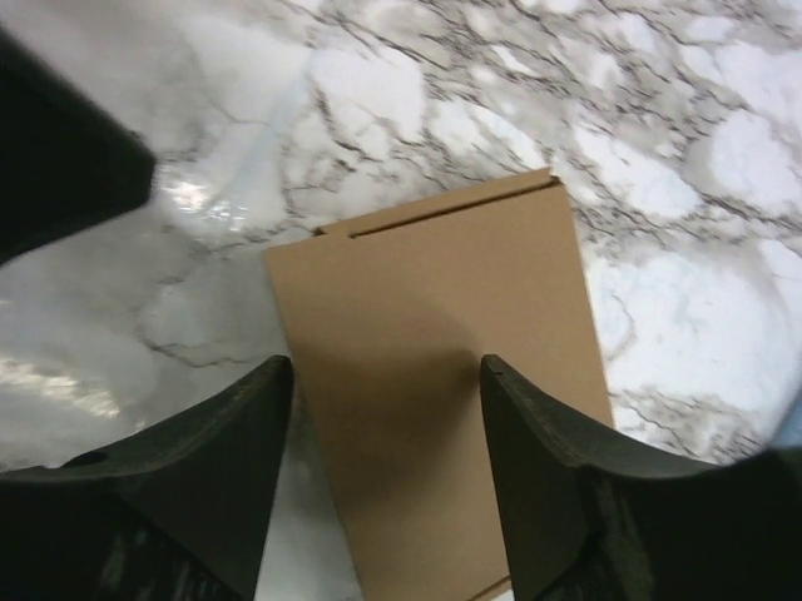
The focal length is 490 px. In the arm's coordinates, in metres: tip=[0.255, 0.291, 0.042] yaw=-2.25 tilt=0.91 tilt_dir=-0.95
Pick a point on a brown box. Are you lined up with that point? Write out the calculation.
Brown box: at (396, 299)
Where the gripper would land if it went straight down: (384, 368)
Gap right in the picture ≈ 0.001 m
Gap up in the picture ≈ 0.020 m
Picture right, in the arm's axes = (cos(yaw), sin(yaw)) = (cos(-2.25), sin(-2.25)) = (-0.628, -0.778)
Picture up, in the arm's axes = (-sin(yaw), cos(yaw)) = (0.778, -0.628)
Move = gap right × picture right + gap up × picture up = 0.001 × (-0.628, -0.778) + 0.020 × (0.778, -0.628) = (0.015, -0.013) m
Target = tip + move = (0.255, 0.291) + (0.015, -0.013) = (0.270, 0.278) m
Distance to move = √(0.015² + (-0.013)²) = 0.01985 m
Lined up (within 0.02 m)? 0.01985 < 0.02, so yes
